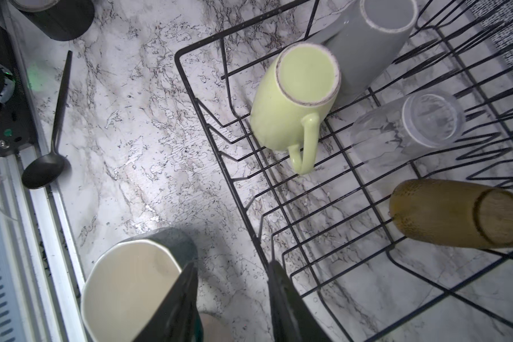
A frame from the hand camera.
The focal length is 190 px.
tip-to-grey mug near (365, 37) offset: 12.5cm to the right / 10.9cm up / 15.1cm forward
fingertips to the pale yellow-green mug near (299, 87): 5.6cm to the right / 7.1cm up / 11.4cm forward
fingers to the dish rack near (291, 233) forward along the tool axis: 14.1cm
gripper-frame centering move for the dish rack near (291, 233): 8.2cm to the right / 11.3cm down
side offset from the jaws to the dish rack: 8.2cm to the right
